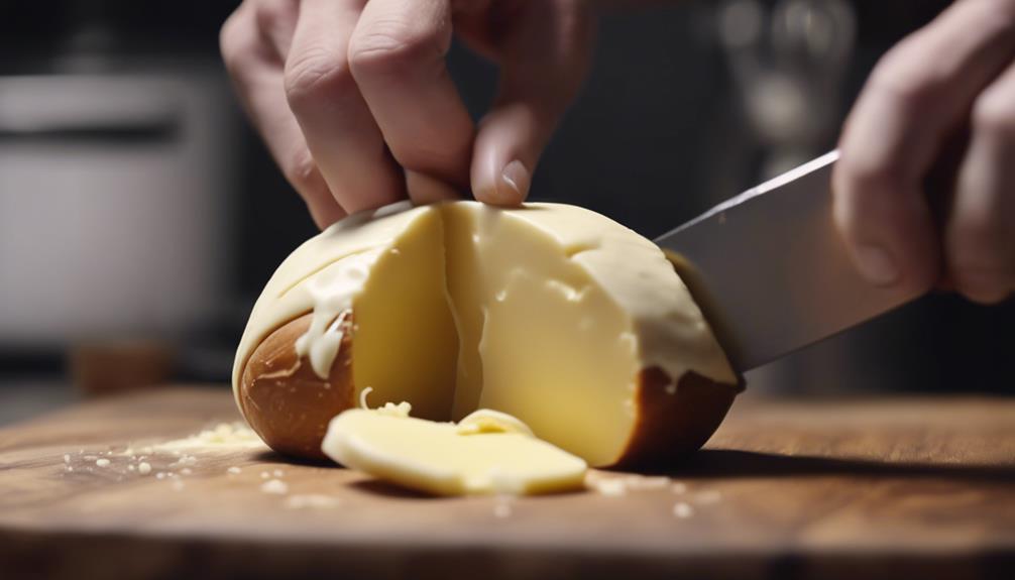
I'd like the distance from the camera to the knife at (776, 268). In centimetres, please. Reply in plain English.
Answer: The camera sees the knife at (776, 268) at a depth of 37.8 centimetres.
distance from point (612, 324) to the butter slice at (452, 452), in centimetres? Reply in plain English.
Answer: From point (612, 324) to the butter slice at (452, 452) it is 4.9 centimetres.
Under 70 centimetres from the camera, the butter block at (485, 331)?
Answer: Yep.
